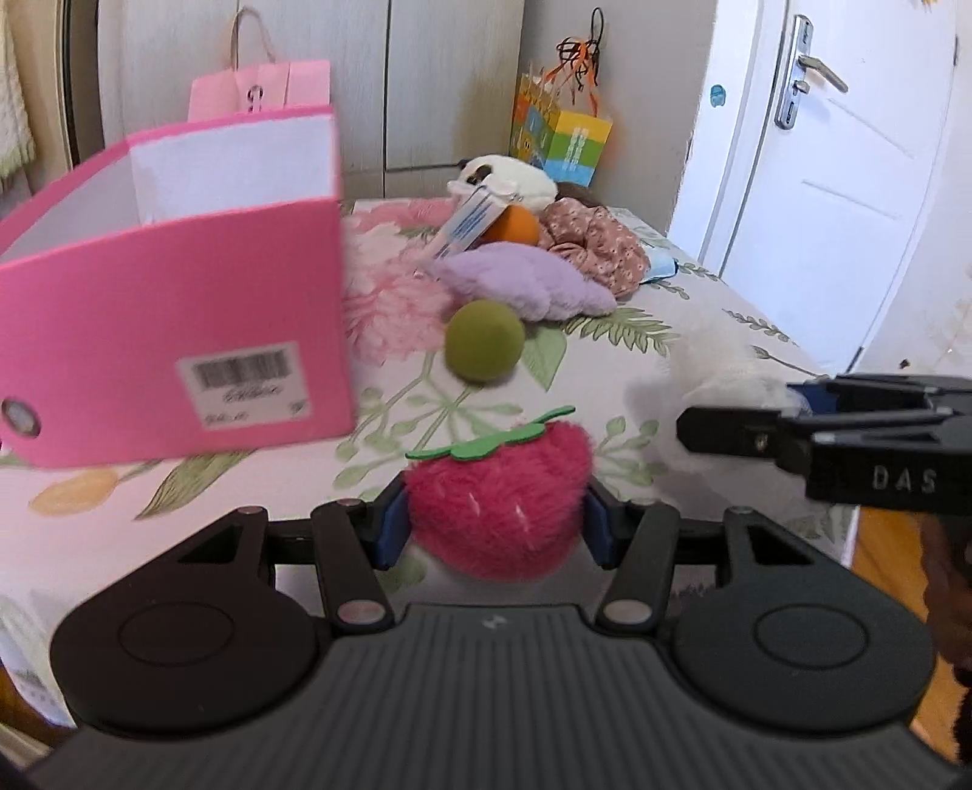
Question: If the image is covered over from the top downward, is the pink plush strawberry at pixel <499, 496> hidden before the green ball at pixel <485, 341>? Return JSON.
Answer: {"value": "no"}

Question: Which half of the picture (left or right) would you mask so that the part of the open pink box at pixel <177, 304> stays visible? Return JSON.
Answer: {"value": "right"}

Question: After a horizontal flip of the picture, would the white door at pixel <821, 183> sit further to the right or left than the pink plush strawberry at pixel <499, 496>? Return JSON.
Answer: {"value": "left"}

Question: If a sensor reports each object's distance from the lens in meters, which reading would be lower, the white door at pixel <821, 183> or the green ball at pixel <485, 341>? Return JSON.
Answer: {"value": "the green ball"}

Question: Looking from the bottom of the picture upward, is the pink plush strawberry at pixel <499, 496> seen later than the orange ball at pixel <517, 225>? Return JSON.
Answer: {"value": "no"}

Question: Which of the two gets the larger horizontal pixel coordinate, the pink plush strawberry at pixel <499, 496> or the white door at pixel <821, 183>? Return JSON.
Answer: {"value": "the white door"}

